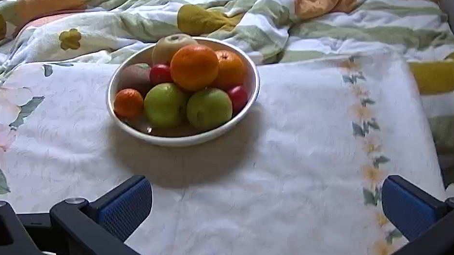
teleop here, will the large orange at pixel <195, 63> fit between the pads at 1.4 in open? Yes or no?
No
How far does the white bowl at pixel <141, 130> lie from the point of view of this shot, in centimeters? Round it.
42 cm
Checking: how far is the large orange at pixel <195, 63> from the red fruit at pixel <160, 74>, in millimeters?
53 mm
